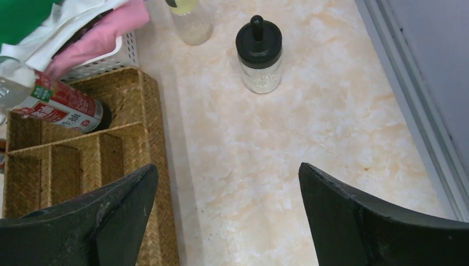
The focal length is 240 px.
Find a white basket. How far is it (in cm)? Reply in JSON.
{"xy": [105, 55], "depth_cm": 38.2}
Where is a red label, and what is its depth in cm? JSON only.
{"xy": [55, 105], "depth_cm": 33.2}
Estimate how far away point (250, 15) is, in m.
0.455
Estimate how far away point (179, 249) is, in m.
0.375
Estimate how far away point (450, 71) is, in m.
0.360
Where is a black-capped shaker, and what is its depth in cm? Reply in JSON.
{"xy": [259, 52], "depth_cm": 31.2}
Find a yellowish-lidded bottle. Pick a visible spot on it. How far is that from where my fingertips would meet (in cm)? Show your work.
Where the fingertips would meet: pixel (228, 167), depth ≈ 14.9 cm
Yellowish-lidded bottle: pixel (191, 19), depth ≈ 40.0 cm
Ahead = object depth - fingertip depth = 40.0 - 14.9 = 25.1 cm
Right of the fingertips ≈ -6.9 cm
Down from the fingertips ≈ -21.3 cm
Distance = √(ahead² + right² + down²) = √(25.1² + (-6.9)² + (-21.3)²) = 33.6 cm
